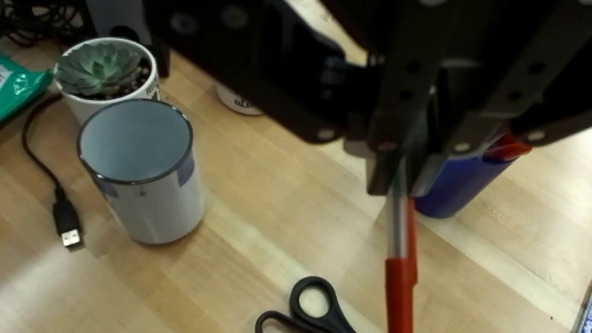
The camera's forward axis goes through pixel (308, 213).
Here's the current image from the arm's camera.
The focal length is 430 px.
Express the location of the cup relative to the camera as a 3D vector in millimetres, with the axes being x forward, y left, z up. (378, -125, 19)
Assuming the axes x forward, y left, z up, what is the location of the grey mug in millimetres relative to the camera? (314, 108, 10)
